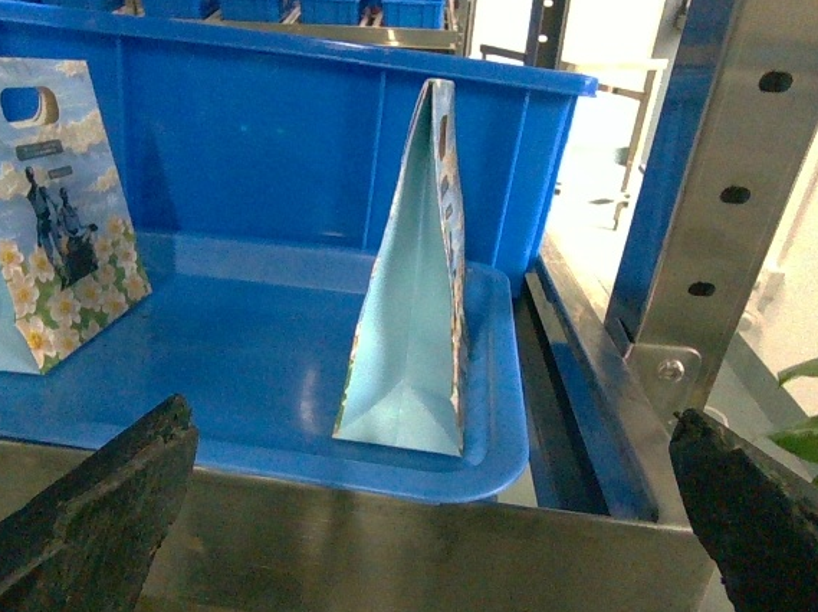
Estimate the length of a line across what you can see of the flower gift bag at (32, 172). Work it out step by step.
Actual size ≈ 16.5 cm
Edge pixels: (25, 60), (45, 371)
Size in the image = sqrt((45 - 25)^2 + (371 - 60)^2) = 312 px
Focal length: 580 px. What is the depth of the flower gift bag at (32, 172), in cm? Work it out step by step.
Depth = focal length * actual size / size in the image = 580 * 16.5 / 312 = 30.7 cm
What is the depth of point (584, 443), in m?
0.289
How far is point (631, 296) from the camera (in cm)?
31.7
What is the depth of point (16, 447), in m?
0.213
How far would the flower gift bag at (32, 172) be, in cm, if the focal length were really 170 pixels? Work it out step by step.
Depth = focal length * actual size / size in the image = 170 * 16.5 / 312 = 9.0 cm
